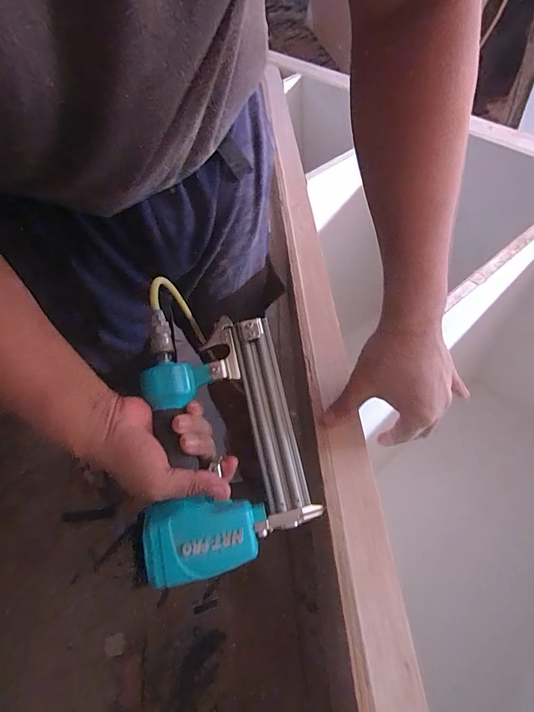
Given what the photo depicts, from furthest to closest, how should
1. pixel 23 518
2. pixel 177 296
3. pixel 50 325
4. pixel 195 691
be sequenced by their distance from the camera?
pixel 23 518 → pixel 195 691 → pixel 177 296 → pixel 50 325

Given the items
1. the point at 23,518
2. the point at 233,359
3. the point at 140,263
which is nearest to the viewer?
the point at 233,359

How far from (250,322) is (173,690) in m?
0.783

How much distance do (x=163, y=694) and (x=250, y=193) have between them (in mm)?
917

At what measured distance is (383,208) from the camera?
1.068 ft

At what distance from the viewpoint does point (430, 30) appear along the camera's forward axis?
0.250 metres

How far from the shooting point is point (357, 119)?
1.051ft

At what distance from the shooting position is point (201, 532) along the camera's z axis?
328mm

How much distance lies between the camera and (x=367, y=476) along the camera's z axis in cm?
36.8

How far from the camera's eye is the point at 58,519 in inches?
35.07

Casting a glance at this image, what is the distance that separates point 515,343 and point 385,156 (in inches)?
28.57

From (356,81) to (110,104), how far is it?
0.646 ft

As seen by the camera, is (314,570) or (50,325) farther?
(314,570)

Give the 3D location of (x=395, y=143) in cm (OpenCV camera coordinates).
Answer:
(9.8, -16.3, 29.4)

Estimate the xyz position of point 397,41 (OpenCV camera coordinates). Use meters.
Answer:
(0.089, -0.215, 0.262)

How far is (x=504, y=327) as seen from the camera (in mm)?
849

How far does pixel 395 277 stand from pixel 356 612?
27.4 centimetres

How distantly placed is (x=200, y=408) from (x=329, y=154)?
2.715ft

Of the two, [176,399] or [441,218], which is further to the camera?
[176,399]

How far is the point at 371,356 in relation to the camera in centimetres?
34.9

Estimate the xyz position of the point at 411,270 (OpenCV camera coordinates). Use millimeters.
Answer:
(119, -70, 315)

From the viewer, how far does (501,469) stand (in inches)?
35.78

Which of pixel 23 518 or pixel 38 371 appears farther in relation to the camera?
pixel 23 518
